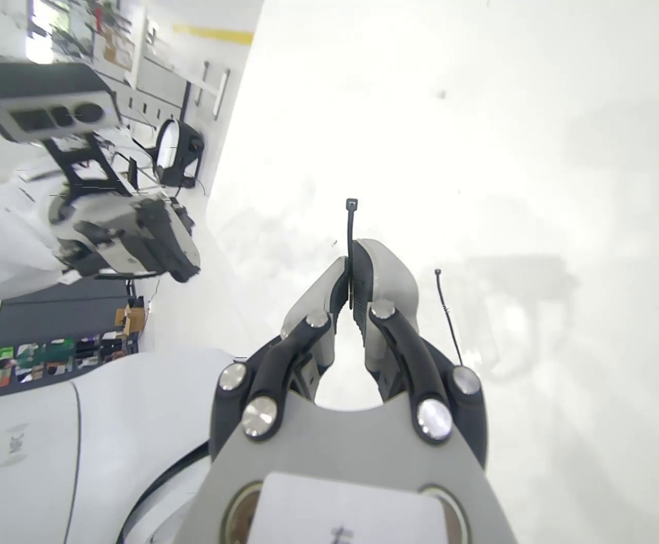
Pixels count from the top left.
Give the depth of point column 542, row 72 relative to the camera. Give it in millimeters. That's 186 mm.
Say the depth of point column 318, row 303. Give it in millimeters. It's about 94 mm away.
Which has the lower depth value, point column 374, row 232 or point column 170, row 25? Going with point column 374, row 232.
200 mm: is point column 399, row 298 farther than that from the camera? No
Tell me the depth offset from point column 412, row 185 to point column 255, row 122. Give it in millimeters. Something like 227 mm.
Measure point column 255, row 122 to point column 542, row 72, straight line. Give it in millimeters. That's roughly 476 mm.
